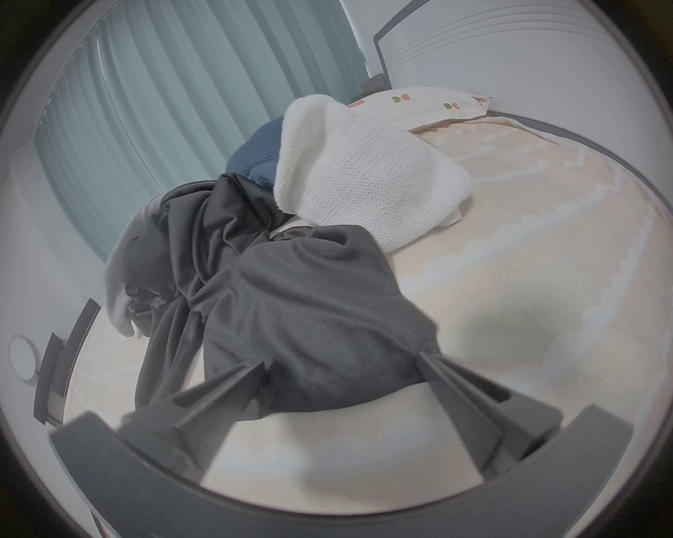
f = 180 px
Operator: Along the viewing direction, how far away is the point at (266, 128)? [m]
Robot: Close to 0.163 m.
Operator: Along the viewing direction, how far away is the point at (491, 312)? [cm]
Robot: Estimated at 7.2 cm.
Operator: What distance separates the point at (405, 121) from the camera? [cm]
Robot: That's 31.9 cm.
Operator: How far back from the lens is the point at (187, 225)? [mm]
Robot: Roughly 152 mm.
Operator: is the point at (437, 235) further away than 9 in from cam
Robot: no
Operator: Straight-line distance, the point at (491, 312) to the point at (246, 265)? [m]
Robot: roughly 0.152 m
